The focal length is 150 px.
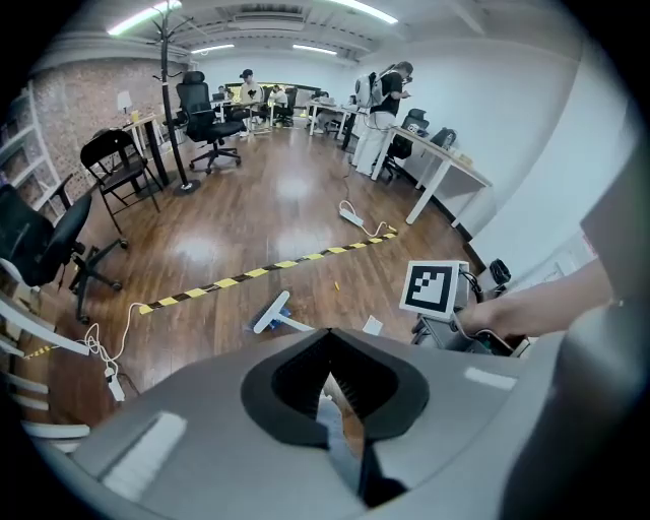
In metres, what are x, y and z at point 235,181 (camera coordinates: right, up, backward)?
(-0.923, 0.753, -1.333)

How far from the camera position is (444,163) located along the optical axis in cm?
94.1

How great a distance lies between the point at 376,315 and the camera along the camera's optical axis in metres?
0.800

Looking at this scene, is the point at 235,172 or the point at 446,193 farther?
the point at 446,193

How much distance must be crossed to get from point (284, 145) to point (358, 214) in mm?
2055

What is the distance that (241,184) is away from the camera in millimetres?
1311

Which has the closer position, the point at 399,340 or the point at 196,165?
the point at 399,340

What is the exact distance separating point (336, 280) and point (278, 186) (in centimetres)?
110.2

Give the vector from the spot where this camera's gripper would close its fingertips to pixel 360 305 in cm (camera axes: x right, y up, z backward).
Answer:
(18.1, -22.6, -70.9)

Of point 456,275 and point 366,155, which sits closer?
point 456,275

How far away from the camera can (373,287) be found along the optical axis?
0.904 m

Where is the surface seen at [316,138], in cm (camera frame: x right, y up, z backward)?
(-21.9, 264.1, -296.4)

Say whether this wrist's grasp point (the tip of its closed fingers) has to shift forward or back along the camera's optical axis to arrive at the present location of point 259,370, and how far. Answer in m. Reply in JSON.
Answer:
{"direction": "back", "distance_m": 0.055}

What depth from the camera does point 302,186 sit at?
146.6 centimetres

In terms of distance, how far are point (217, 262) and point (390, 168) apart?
2.699 m

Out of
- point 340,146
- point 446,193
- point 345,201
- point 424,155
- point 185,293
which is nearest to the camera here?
point 185,293

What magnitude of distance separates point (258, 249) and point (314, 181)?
107.2cm

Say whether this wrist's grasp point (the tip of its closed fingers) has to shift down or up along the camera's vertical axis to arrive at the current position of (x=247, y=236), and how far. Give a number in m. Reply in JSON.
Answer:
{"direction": "up", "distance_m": 0.181}

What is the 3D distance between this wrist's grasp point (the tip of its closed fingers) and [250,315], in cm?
71.4

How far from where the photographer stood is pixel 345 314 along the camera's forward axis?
30.38 inches

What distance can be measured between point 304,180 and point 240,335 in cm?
153.2

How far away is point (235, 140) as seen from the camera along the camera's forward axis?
87.52 inches

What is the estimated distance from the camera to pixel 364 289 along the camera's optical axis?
88.3 cm

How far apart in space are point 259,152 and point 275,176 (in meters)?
0.883

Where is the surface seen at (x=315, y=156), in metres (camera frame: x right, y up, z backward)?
(-0.164, 1.514, -2.112)

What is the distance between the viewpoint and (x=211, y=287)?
69.8 cm

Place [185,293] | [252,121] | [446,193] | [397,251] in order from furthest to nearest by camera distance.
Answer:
1. [252,121]
2. [446,193]
3. [397,251]
4. [185,293]
